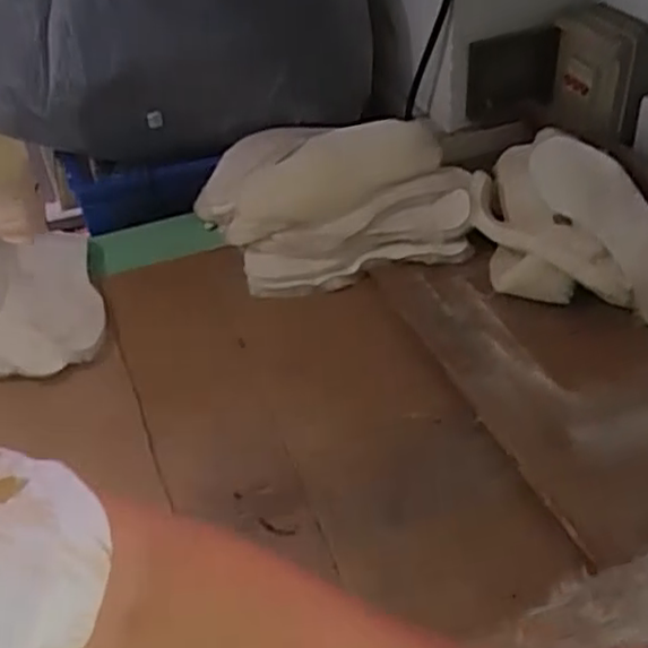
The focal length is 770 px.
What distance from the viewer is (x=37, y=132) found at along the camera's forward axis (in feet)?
3.662

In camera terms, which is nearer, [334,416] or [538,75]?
[334,416]

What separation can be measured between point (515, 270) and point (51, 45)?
2.189 feet

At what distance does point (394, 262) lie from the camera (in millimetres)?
956

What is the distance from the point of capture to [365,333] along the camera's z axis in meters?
0.877

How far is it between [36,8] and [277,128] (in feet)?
1.139

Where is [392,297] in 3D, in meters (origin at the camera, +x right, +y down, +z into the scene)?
(0.082, -0.031, 0.911)

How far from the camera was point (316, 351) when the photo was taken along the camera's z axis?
0.875 metres

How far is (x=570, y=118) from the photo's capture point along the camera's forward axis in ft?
3.310

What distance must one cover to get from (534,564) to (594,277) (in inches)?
13.08

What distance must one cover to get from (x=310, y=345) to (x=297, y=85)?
0.362m

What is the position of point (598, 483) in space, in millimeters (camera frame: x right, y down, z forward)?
(248, 144, 697)

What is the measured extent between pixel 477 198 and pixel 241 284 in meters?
0.317

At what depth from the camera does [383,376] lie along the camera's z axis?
2.707 ft

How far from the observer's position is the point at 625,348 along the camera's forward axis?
33.75 inches

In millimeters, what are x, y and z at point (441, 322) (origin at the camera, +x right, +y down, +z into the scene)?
(133, -1, 869)

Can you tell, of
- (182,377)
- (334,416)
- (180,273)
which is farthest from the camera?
(180,273)

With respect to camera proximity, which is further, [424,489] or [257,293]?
[257,293]

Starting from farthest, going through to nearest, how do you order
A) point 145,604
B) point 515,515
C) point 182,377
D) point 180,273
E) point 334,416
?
point 180,273 → point 182,377 → point 334,416 → point 515,515 → point 145,604

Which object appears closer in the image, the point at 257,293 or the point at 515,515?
the point at 515,515

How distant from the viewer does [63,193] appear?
2.318 m

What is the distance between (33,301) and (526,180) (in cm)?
61.4

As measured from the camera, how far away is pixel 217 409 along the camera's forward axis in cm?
84.9
